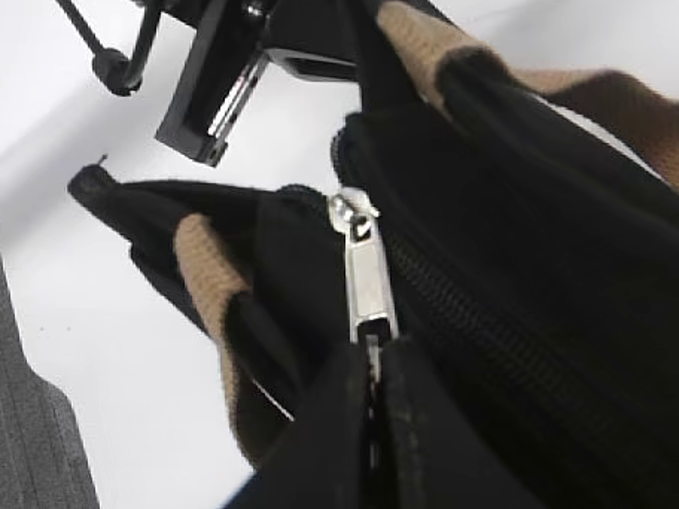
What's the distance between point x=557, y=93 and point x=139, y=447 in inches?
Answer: The segment joining point x=557, y=93 and point x=139, y=447 has a length of 12.2 inches.
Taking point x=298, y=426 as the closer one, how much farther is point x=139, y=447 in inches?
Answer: Compared with point x=298, y=426, point x=139, y=447 is farther from the lens by 12.3 inches.
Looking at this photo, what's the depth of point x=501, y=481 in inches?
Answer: The distance from the camera to point x=501, y=481 is 3.1 inches.
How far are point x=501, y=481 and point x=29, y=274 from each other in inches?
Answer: A string stretched from point x=501, y=481 to point x=29, y=274 would measure 18.7 inches.
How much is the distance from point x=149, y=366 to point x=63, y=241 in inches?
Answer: Going straight from point x=149, y=366 to point x=63, y=241 covers 5.0 inches.
